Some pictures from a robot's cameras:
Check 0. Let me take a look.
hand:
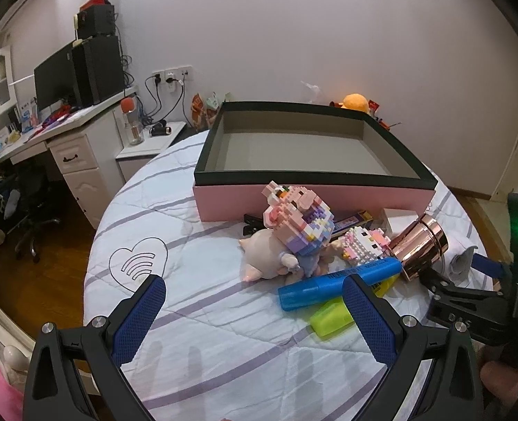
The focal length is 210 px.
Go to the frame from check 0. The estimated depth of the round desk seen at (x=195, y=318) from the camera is 0.141 m.
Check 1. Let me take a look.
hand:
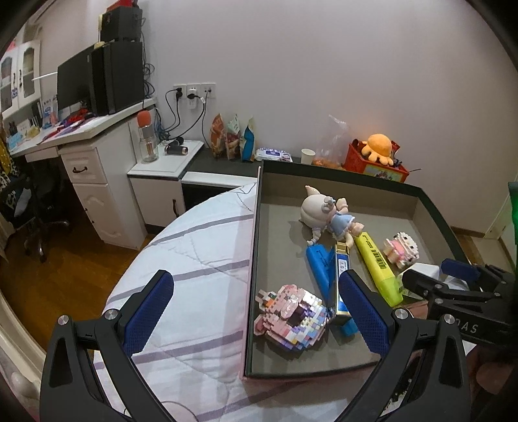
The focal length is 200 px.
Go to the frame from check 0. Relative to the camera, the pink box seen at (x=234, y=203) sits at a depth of 0.204 m.
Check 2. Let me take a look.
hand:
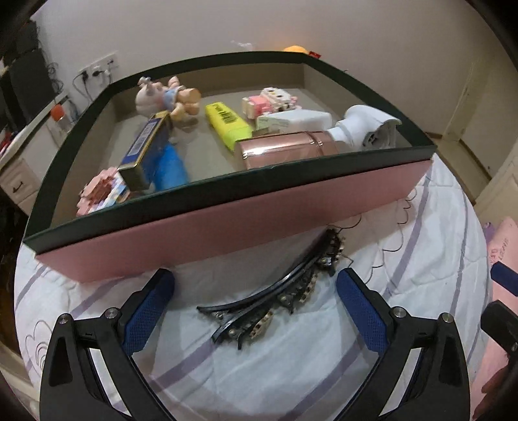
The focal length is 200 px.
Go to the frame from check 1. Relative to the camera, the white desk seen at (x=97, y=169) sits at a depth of 0.642 m.
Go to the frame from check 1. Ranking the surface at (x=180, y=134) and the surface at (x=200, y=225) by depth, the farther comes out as the surface at (x=180, y=134).
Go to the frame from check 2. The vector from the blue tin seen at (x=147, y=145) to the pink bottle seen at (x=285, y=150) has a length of 0.086 m.
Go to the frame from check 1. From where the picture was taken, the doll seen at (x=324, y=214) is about 0.205 m away.
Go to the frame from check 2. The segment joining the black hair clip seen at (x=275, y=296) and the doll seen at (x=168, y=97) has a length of 0.190 m.
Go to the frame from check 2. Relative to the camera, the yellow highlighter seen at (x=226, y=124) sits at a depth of 0.156 m.
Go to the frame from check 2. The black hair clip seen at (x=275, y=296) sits 0.096 m from the camera.
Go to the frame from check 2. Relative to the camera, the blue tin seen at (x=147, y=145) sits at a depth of 0.110 m.
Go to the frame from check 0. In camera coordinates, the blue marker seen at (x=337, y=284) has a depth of 0.143 m.
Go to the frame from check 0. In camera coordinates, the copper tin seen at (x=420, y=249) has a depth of 0.144 m.
